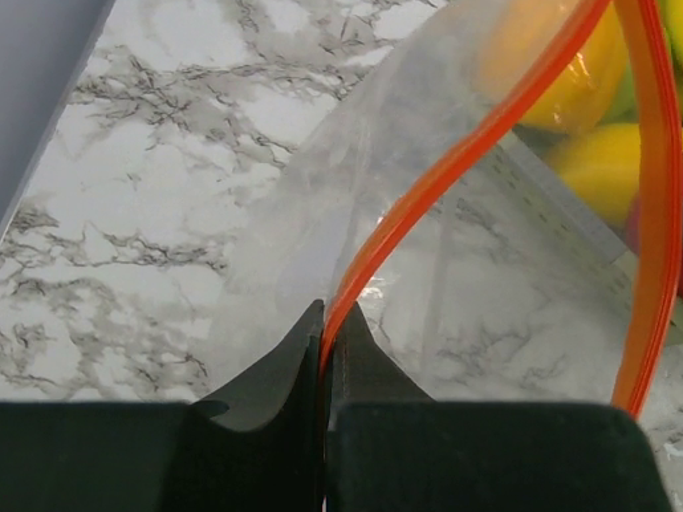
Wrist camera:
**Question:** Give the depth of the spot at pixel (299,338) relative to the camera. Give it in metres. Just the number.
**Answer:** 0.110

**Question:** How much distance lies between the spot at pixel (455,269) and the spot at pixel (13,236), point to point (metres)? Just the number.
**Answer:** 0.331

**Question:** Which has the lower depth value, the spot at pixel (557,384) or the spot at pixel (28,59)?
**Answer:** spot at pixel (557,384)

